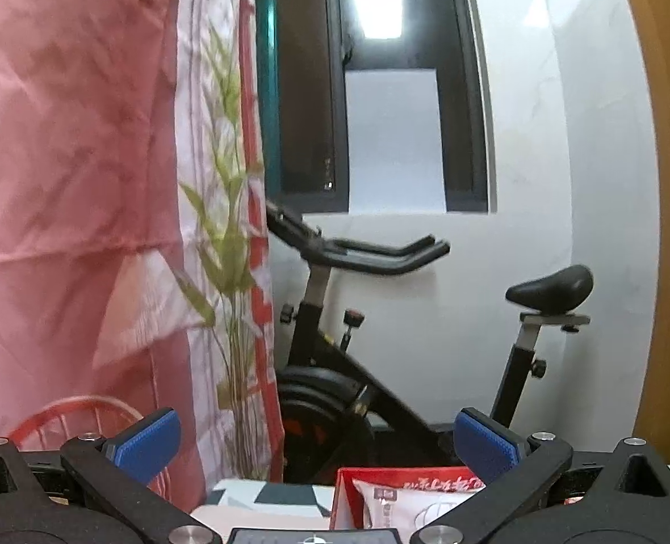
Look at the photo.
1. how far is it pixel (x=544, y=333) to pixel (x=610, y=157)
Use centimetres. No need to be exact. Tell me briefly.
The distance separating pixel (x=544, y=333) and pixel (x=610, y=157) is roughly 62cm.
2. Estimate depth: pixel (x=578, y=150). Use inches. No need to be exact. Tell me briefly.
Pixel (x=578, y=150) is at a depth of 44in.
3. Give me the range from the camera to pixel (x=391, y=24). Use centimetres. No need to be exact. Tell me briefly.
The distance from the camera to pixel (x=391, y=24) is 138cm.
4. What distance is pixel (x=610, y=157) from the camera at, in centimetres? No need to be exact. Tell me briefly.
The depth of pixel (x=610, y=157) is 91cm.
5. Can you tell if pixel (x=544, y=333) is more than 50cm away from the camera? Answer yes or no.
yes
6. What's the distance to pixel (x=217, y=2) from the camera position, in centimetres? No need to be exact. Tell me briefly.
The z-distance from the camera to pixel (x=217, y=2) is 68cm.
